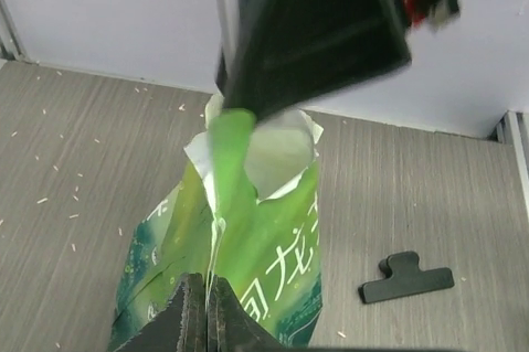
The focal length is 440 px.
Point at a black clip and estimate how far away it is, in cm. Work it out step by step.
Pixel: (405, 279)
Endpoints: (399, 252), (408, 295)
Size in pixels = √((408 − 399)² + (295 − 252)²) = 44 px
Physical size ≈ 4.4 cm
Depth = focal length × physical size / size in pixels = 440 × 4.4 / 44 = 44.0 cm
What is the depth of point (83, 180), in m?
0.514
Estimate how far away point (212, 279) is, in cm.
13.5
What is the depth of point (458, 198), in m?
0.513
